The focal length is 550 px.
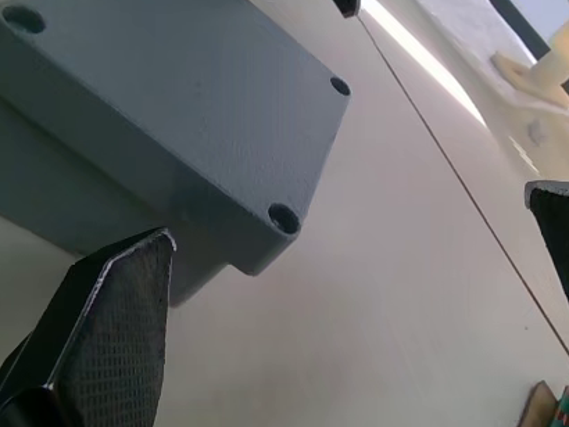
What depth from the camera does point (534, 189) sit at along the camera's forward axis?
0.101 m

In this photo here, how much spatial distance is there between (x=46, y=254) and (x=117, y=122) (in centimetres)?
4.9

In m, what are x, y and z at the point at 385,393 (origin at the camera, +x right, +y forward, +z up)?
(0.032, 0.175, -0.058)

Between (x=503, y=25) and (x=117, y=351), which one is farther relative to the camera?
(x=503, y=25)

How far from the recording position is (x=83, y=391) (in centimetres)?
6.5

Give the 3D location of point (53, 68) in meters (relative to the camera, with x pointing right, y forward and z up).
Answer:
(-0.040, 0.093, 0.025)

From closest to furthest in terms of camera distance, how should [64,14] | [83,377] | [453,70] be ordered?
[83,377] → [64,14] → [453,70]

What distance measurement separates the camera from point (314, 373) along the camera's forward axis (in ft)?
0.529

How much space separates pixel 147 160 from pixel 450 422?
145mm

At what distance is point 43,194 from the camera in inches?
4.66

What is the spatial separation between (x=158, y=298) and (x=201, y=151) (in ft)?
0.094

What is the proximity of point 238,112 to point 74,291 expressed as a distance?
0.060m

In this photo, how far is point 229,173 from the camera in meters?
0.106

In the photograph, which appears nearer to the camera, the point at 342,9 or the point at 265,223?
the point at 265,223

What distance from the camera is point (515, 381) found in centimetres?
22.9

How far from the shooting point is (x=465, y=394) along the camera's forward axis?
20.3 cm

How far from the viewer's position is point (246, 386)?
144 millimetres

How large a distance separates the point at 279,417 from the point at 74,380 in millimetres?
92

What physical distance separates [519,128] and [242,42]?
0.360 m

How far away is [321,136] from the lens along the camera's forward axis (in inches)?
5.36

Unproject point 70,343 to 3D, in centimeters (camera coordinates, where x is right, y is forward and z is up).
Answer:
(-2.5, 6.5, -1.5)

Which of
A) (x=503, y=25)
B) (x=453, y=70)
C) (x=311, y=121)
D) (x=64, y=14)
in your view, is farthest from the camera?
(x=503, y=25)

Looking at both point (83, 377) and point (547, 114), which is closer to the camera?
point (83, 377)
